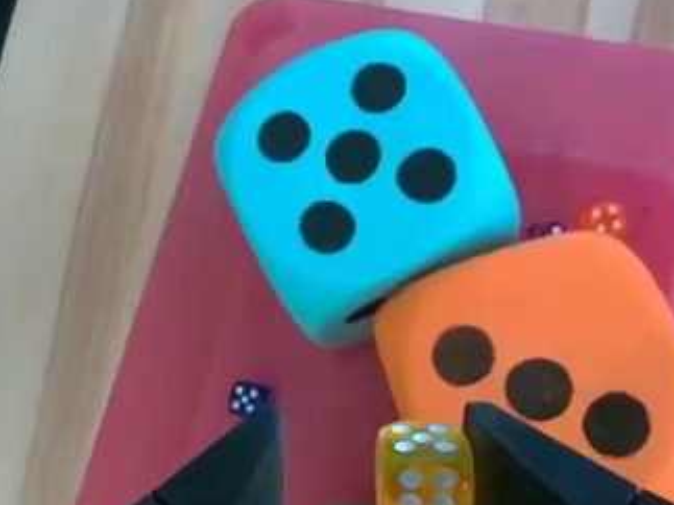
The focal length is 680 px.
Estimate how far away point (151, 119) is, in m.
0.314
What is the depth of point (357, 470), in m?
0.268
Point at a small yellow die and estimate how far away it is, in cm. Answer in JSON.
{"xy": [424, 476], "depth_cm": 9.7}
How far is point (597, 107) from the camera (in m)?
0.276
